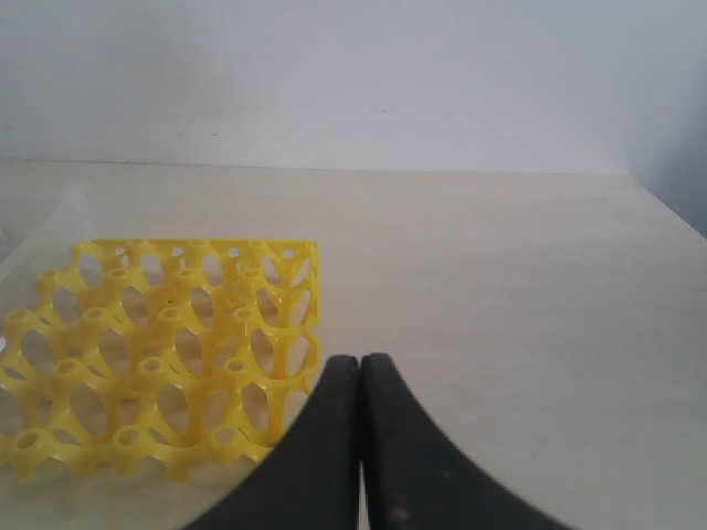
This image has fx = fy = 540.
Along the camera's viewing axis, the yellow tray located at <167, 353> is 35 cm out.
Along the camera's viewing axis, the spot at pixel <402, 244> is 55 cm out.
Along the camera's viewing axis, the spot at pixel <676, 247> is 58 cm out.
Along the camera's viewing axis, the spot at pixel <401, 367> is 40 cm out.
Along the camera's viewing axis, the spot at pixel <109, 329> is 36 cm out.
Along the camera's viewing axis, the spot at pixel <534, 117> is 68 cm out.
